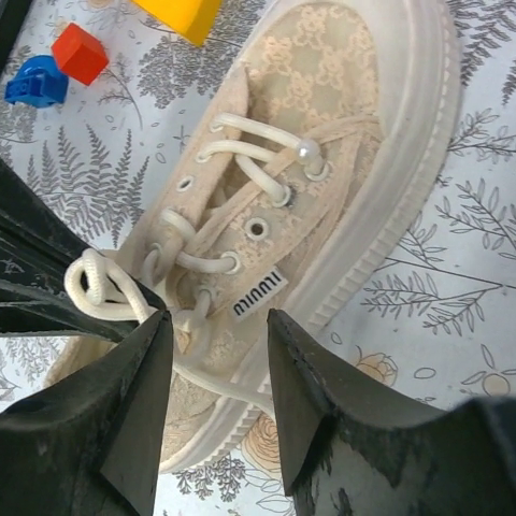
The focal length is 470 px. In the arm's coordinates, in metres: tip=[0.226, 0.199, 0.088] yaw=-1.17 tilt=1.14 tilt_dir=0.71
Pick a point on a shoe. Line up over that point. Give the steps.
Shoe: at (282, 214)
Spot straight below the gripper: (262, 323)
Error right in the image ≈ 0.009 m
Error up in the image ≈ 0.040 m
Image right, in the arm's axes = (cos(yaw), sin(yaw)) = (cos(-1.17), sin(-1.17)) = (0.390, -0.921)
Image up, in the arm's axes = (-sin(yaw), cos(yaw)) = (0.921, 0.390)
Move = error right · image right + error up · image up = 0.009 · (0.390, -0.921) + 0.040 · (0.921, 0.390) = (0.040, 0.007) m
Goal = tip + move = (0.226, 0.199) + (0.040, 0.007) = (0.266, 0.206) m
Distance to move = √(0.040² + 0.007²) = 0.041 m
Already lined up (within 0.02 m)? 0.041 ≥ 0.02, so no
